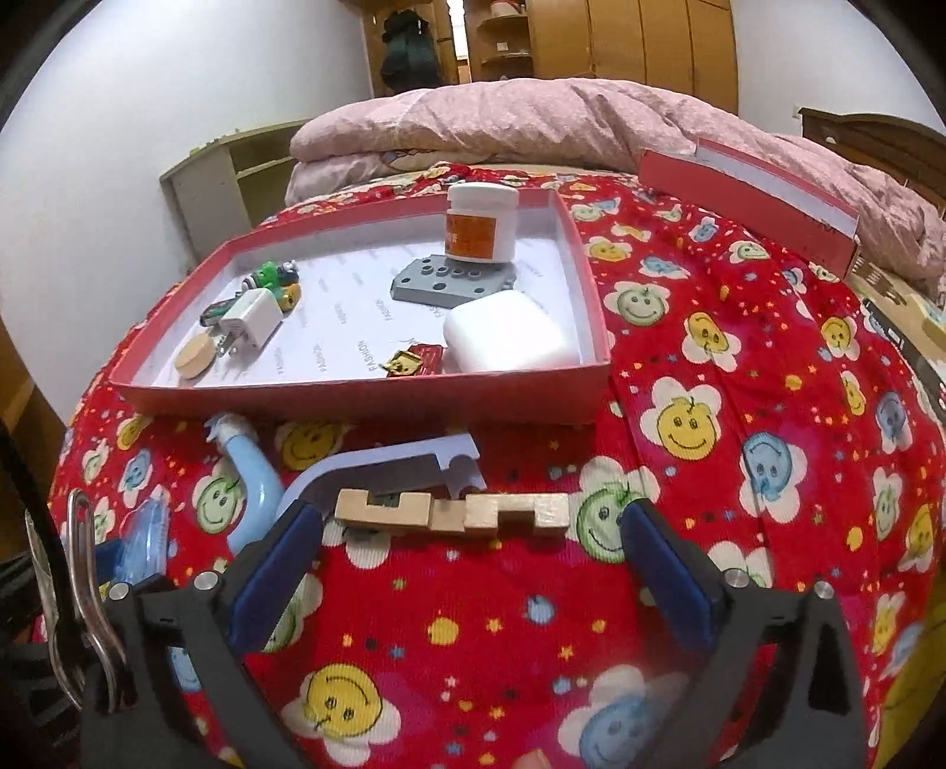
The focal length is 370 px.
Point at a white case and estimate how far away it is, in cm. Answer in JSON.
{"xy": [509, 341], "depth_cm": 13.3}
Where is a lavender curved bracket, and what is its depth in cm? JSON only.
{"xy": [385, 468], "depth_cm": 11.6}
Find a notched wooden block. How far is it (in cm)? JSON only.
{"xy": [453, 512], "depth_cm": 11.2}
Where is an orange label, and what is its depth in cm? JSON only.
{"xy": [480, 231], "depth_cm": 17.8}
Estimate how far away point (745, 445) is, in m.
0.115
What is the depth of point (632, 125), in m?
0.492
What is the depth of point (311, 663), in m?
0.086
